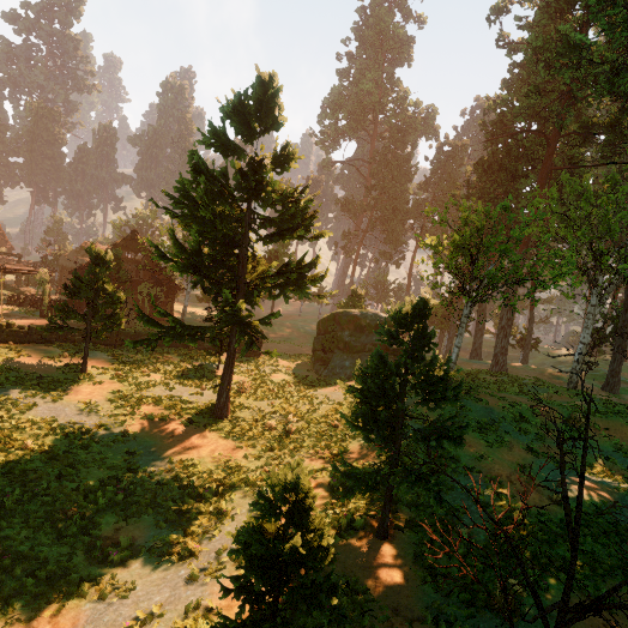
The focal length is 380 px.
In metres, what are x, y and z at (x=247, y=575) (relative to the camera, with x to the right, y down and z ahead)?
(-0.94, 3.72, 5.42)

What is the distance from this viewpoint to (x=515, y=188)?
3701 centimetres

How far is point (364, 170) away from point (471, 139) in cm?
2017

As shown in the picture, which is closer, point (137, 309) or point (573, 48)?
point (137, 309)

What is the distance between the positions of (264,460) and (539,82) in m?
38.5

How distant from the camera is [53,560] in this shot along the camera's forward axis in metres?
9.30

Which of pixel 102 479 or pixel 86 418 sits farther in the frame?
pixel 86 418

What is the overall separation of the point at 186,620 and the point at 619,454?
18445 mm

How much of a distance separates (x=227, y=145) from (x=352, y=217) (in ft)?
156

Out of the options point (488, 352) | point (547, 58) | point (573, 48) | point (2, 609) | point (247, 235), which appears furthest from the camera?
point (488, 352)

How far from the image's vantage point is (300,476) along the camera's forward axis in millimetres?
5556

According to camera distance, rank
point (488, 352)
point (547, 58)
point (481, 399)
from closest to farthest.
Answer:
point (481, 399)
point (547, 58)
point (488, 352)

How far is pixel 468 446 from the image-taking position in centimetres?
1477

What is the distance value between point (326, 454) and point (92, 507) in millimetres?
7501

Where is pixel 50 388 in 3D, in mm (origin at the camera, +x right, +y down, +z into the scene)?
(-11177, 3198, 16709)

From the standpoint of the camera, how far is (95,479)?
12.2 m

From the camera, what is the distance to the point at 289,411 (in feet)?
60.2

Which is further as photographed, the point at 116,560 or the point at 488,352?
the point at 488,352

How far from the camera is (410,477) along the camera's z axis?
846 cm

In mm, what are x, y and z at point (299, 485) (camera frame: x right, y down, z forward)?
(-207, 2478, 5496)

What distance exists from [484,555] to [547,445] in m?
9.58

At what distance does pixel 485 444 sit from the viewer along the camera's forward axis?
49.2ft

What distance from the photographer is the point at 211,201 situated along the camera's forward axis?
15684 mm
